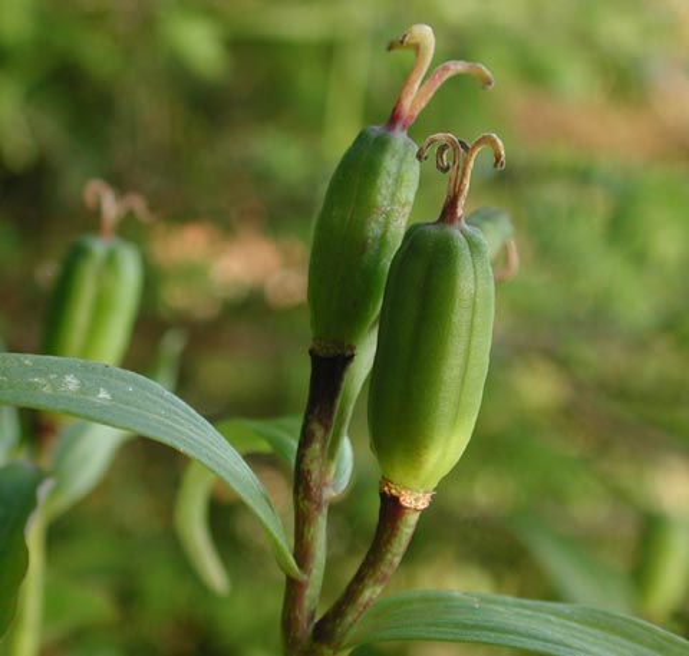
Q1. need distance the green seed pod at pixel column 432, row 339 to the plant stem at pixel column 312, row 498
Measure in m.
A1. 0.028

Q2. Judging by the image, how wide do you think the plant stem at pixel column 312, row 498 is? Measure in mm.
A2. 4

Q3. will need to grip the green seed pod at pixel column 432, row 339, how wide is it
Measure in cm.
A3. 1.2

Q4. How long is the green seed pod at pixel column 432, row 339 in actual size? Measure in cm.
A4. 4.0

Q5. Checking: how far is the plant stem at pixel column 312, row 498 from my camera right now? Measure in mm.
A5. 193

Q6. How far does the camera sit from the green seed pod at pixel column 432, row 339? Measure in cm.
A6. 17.8

